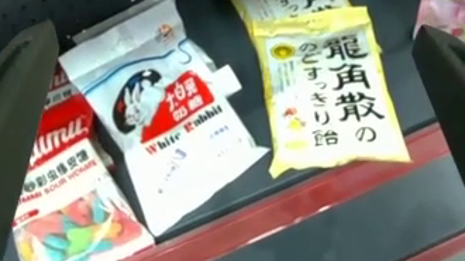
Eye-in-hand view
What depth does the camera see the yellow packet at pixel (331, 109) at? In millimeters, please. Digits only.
465
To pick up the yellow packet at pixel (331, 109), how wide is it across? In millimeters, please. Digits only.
123
